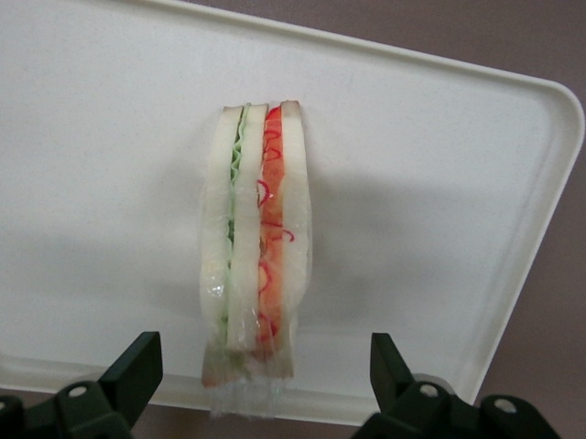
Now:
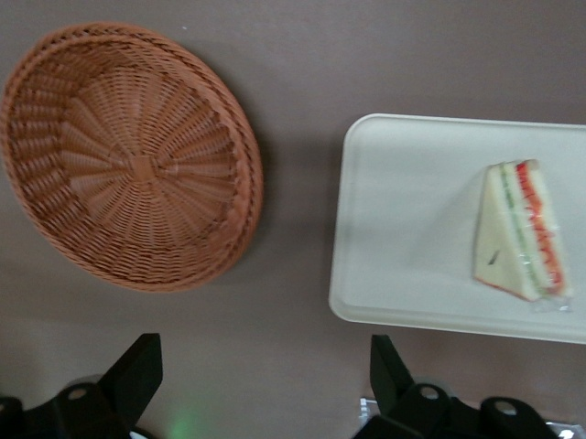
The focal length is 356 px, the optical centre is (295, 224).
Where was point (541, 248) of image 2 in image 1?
[261, 260]
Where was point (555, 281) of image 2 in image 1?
[263, 336]
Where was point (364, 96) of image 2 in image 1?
out of view
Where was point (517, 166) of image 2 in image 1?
[268, 112]
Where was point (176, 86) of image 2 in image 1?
out of view
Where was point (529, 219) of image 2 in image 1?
[258, 204]
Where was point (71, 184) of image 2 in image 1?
out of view
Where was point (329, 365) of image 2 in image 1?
out of view
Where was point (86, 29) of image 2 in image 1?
out of view
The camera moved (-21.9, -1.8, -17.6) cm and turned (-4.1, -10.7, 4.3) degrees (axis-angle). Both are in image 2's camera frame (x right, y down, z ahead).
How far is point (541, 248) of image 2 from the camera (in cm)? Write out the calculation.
In image 1: (261, 260)
Lens distortion: small
With the camera's turn undone = (261, 260) rotated by (4.1, 10.7, -4.3) degrees = (329, 234)
Shift in x = 329 − 541 = -212 px
Pixels from centre = 329 − 295 = 34 px
Depth = (focal length × move right − pixels from centre × move ahead) ÷ shift = (356 × (-21.9) − 34 × (-17.6)) ÷ (-212) = (-7796.4 − (-598.4)) ÷ (-212) = -7198 ÷ (-212) = 34.0 cm
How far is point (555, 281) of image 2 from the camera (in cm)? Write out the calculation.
In image 1: (263, 336)
Lens distortion: small
With the camera's turn undone = (263, 336) rotated by (4.1, 10.7, -4.3) degrees = (337, 308)
Shift in x = 337 − 555 = -218 px
Pixels from centre = 337 − 295 = 42 px
Depth = (focal length × move right − pixels from centre × move ahead) ÷ shift = (356 × (-21.9) − 42 × (-17.6)) ÷ (-218) = (-7796.4 − (-739.2)) ÷ (-218) = -7057.2 ÷ (-218) = 32.4 cm
